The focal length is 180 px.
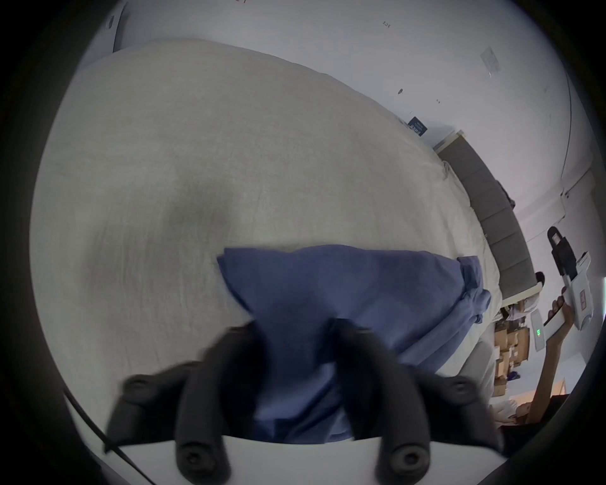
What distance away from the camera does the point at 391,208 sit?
0.795 ft

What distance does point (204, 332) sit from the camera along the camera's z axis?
0.087 meters

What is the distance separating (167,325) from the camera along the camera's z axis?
7.8 cm

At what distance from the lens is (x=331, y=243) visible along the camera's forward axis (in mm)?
159

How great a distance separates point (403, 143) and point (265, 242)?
2.092 feet

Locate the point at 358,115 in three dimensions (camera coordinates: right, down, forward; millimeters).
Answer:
(149, -345, 390)

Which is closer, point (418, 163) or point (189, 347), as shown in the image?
point (189, 347)

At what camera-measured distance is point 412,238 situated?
0.242 m

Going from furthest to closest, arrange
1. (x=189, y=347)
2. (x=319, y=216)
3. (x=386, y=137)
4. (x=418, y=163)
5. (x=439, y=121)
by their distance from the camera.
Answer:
(x=439, y=121)
(x=418, y=163)
(x=386, y=137)
(x=319, y=216)
(x=189, y=347)

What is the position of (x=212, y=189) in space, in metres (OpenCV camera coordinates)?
(-0.070, -0.041, 0.123)

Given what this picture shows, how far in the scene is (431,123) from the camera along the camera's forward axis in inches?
33.98

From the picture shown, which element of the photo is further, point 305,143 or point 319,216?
point 305,143

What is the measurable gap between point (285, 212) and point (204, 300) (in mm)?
92

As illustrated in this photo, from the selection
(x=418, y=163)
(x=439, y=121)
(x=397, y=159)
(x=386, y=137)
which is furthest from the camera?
(x=439, y=121)

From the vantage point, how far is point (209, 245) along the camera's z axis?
108 mm

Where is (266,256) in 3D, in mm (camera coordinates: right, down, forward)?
(-25, 9, 122)

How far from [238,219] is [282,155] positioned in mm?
94

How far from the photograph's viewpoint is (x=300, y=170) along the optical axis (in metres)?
0.178

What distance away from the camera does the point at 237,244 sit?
0.387ft

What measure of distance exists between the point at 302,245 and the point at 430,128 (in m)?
1.453

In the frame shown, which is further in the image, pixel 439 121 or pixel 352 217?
pixel 439 121

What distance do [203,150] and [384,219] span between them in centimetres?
22.2

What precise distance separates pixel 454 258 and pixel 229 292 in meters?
0.478
